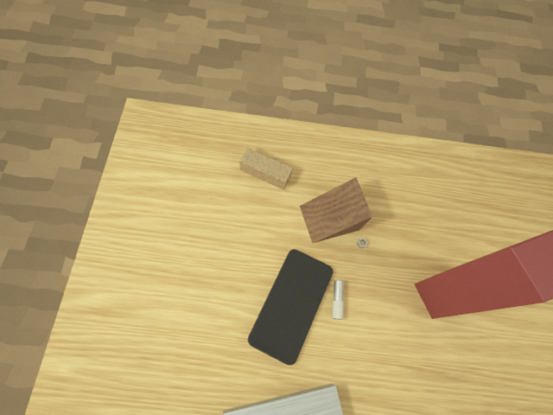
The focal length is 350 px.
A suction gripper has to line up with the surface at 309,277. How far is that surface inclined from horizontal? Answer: about 0°
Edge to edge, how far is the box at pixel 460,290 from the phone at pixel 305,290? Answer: about 5 inches
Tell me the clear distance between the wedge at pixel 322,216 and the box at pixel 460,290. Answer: about 4 inches
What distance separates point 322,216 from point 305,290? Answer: about 4 inches
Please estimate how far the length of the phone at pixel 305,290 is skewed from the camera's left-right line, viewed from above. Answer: about 64°
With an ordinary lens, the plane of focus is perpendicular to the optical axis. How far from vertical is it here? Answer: about 68°
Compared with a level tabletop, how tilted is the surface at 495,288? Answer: about 90°
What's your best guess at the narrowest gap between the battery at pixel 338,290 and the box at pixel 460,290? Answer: about 4 inches
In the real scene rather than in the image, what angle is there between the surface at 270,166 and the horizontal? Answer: about 0°
